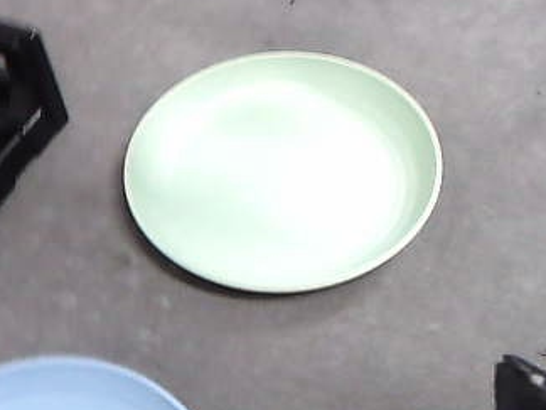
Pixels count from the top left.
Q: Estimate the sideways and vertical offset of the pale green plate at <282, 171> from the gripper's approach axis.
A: 2.8 cm to the right, then 6.8 cm down
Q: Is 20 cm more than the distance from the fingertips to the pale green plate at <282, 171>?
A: nope
